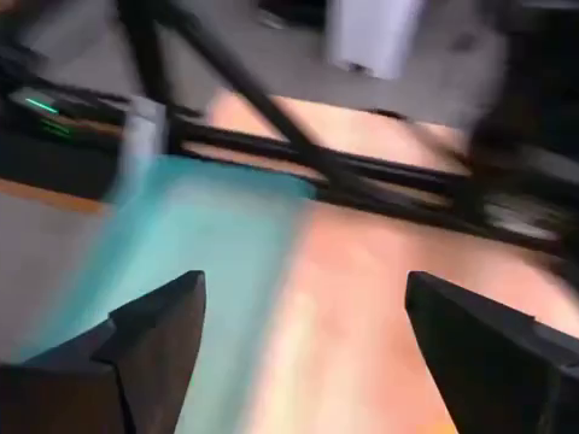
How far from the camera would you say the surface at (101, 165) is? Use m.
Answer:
0.496 m from the camera.
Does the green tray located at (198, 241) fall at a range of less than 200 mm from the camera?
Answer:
no
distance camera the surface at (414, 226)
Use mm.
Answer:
Roughly 468 mm.
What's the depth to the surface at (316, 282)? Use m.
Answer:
Estimated at 0.414 m.
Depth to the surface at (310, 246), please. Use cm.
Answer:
Approximately 44.1 cm.
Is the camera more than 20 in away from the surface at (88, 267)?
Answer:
no
